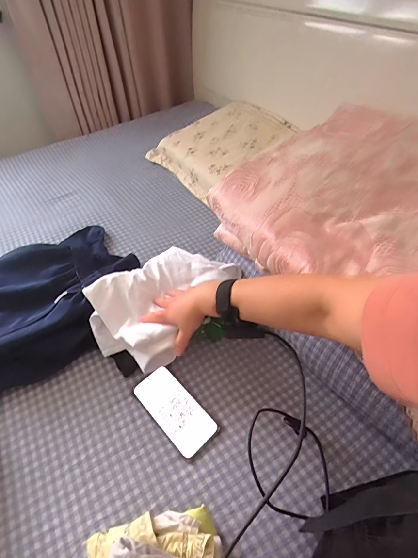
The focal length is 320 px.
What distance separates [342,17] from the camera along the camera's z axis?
0.617m

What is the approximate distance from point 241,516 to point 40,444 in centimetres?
34.5

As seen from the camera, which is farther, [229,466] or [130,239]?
[130,239]

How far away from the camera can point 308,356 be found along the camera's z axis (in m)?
0.559

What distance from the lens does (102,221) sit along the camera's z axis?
921mm

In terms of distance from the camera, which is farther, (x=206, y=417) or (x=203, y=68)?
(x=203, y=68)

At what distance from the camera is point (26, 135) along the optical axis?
1.419 meters

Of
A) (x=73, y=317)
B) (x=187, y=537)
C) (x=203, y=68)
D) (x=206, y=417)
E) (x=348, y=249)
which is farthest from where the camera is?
(x=203, y=68)

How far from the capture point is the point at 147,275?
65.1 centimetres

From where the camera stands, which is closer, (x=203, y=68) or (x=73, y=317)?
(x=73, y=317)

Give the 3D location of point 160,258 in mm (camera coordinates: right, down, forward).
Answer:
(-102, -44, 669)

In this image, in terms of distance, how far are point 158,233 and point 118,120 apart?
92.4 centimetres

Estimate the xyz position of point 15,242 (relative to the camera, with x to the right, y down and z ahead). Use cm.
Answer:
(-54.4, -10.2, 88.7)

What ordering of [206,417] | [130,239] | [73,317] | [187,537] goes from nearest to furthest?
[187,537]
[206,417]
[73,317]
[130,239]

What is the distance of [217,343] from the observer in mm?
643

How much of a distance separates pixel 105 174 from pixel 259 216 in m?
0.791

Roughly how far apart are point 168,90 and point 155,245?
1080mm

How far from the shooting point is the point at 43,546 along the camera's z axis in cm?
43.9

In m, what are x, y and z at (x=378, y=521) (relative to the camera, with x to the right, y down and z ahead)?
(0.176, 0.251, 0.328)

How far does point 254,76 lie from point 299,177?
75.3 cm

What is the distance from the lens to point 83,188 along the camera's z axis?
42.24 inches

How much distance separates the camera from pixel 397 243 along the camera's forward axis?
1.515ft

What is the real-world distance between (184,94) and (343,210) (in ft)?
4.436
